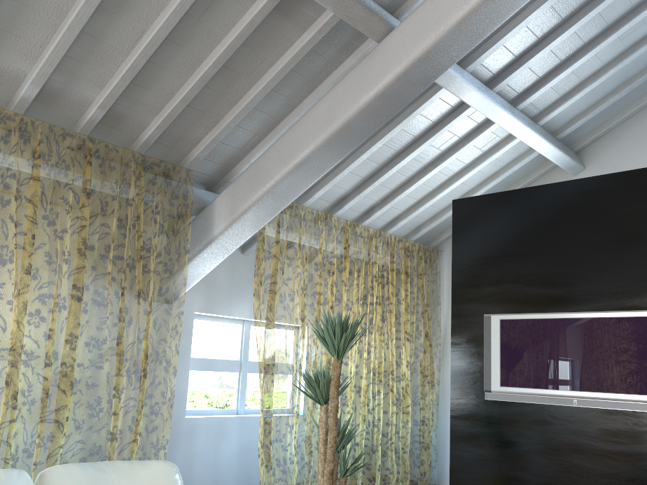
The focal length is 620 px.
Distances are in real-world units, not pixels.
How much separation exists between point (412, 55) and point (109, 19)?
69.4 inches

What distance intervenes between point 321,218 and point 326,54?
767cm

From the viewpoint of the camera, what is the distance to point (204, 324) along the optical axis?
19.2 ft

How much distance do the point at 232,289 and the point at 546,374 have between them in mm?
2941

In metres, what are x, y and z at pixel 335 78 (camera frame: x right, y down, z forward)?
(0.09, -1.15, 4.40)

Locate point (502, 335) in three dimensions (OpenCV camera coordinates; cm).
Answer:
(134, 70, 466)

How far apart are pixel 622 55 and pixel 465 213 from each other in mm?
1868

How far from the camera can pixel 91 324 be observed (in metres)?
9.17

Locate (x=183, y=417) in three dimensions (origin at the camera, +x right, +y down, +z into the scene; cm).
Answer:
(-122, 153, 539)

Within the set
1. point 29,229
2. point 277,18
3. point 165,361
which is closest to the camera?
point 277,18

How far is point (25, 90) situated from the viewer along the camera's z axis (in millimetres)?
3699

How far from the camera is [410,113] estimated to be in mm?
4980

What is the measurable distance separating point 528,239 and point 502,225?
0.25m

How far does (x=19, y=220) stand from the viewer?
8.90 meters

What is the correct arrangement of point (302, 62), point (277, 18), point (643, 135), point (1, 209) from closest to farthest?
point (277, 18)
point (302, 62)
point (643, 135)
point (1, 209)

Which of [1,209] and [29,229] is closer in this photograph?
[1,209]

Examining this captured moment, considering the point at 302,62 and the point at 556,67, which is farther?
the point at 556,67

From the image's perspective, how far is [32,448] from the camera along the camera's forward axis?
8.20 m

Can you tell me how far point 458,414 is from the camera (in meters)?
4.83

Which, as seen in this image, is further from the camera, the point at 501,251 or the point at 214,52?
the point at 501,251

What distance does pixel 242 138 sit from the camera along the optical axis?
4735 millimetres

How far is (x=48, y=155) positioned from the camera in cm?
908

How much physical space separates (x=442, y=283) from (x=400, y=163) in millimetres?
2060
